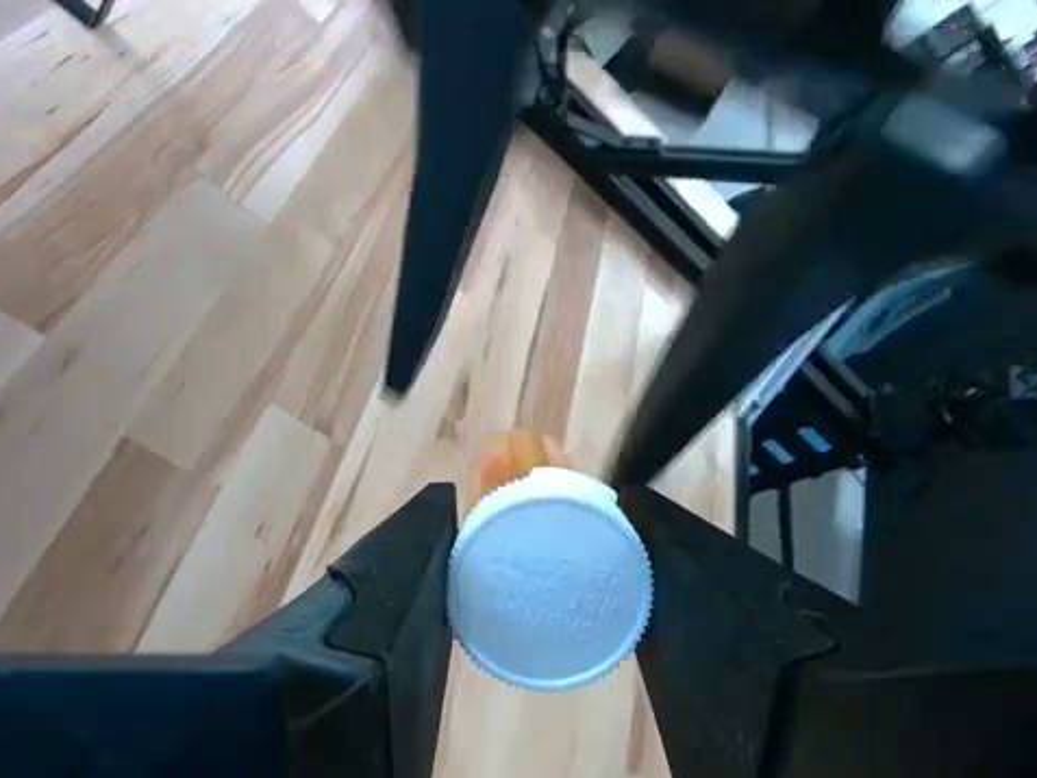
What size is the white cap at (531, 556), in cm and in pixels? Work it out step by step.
Real span ≈ 2.6 cm
Edge pixels: (496, 490), (595, 678)
Span in the image = √((595 - 496)² + (678 - 490)²) = 212 px
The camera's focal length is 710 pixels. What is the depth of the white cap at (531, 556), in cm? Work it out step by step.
Depth = focal length · real span / span in the image = 710 · 2.6 / 212 = 8.7 cm
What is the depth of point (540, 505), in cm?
8.6
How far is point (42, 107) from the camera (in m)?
0.308
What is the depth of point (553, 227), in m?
0.541
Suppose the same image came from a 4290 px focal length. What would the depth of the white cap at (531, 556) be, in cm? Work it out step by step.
Depth = focal length · real span / span in the image = 4290 · 2.6 / 212 = 52.6 cm
